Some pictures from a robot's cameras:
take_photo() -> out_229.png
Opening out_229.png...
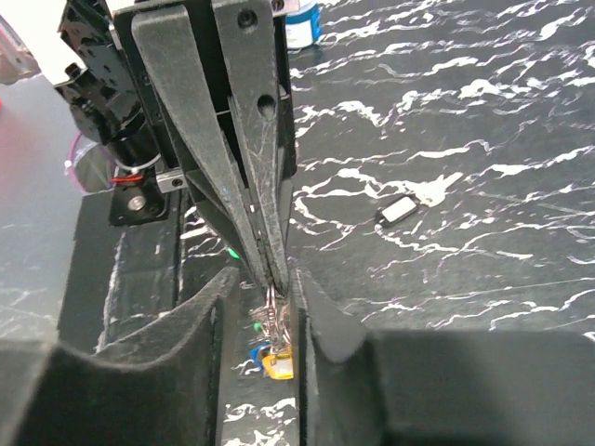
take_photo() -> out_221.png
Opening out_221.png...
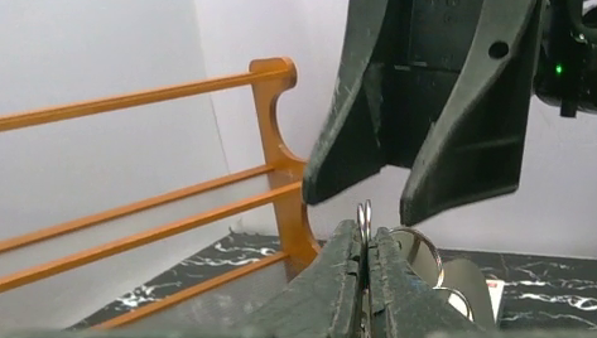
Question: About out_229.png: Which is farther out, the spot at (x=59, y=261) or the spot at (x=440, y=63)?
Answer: My answer is the spot at (x=440, y=63).

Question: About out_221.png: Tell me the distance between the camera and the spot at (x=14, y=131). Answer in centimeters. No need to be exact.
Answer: Looks like 74 cm.

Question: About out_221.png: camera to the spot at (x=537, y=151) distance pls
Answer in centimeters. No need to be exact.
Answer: The depth is 73 cm.

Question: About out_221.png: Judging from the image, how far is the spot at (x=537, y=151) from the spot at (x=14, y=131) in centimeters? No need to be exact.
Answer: They're about 69 cm apart.

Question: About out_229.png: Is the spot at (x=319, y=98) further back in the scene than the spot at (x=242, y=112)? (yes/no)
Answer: yes

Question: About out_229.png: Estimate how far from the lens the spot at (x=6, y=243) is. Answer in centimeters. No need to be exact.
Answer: Roughly 46 cm from the viewpoint.

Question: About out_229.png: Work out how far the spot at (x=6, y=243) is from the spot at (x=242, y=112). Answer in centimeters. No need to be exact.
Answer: ~45 cm

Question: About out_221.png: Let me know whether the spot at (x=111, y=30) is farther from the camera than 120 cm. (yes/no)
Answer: no

